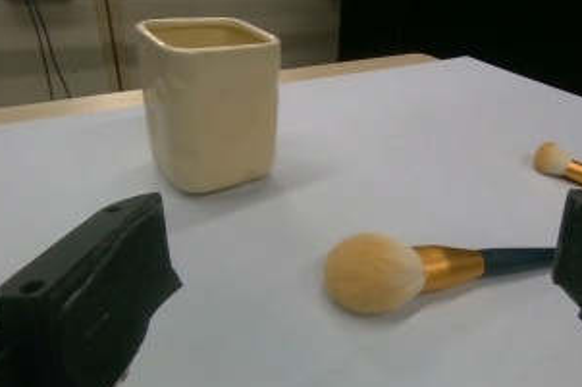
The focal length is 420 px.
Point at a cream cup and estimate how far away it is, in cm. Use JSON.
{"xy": [211, 97], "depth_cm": 26.8}
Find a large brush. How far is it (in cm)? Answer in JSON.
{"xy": [394, 270], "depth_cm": 22.4}
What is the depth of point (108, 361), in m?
0.070
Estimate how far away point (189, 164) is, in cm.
28.8
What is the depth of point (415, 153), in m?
0.404
